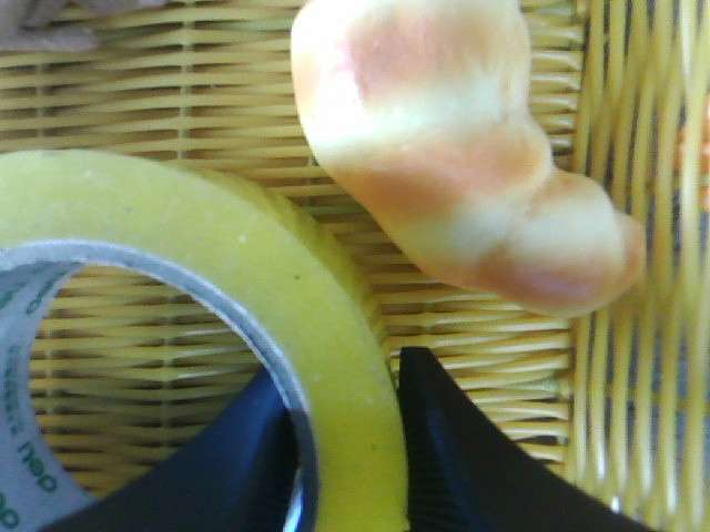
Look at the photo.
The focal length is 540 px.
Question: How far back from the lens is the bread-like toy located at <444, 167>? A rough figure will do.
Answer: It's roughly 11 centimetres from the lens.

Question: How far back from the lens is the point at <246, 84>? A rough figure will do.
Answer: It's roughly 14 centimetres from the lens.

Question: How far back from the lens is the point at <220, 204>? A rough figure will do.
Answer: It's roughly 8 centimetres from the lens.

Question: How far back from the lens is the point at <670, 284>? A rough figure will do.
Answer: It's roughly 12 centimetres from the lens.

